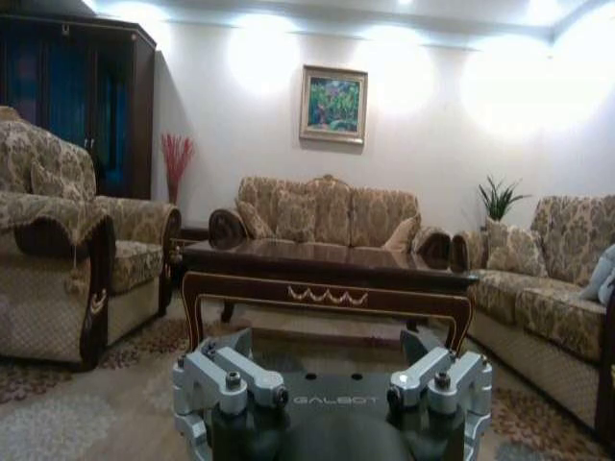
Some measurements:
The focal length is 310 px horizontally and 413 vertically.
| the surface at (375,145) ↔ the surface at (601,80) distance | 2.18 metres |
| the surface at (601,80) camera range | 3.01 metres |
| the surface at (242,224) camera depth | 2.95 metres |
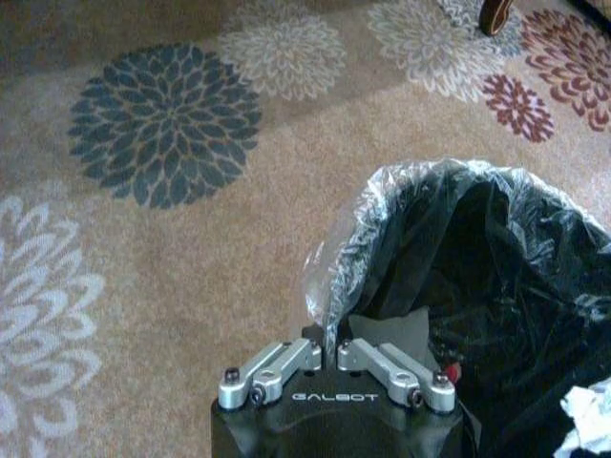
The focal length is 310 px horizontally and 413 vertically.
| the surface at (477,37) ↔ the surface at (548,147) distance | 0.36 metres |
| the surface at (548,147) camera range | 0.82 metres |
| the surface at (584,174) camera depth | 0.80 metres |
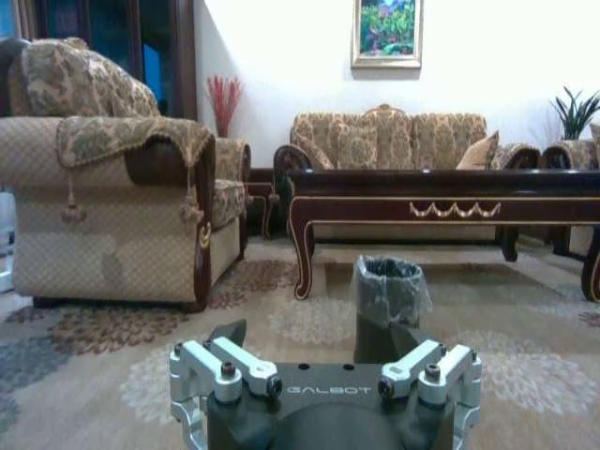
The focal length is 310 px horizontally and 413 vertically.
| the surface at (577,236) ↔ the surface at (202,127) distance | 2.62 metres |
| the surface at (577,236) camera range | 2.21 metres |
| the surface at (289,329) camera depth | 1.29 metres |
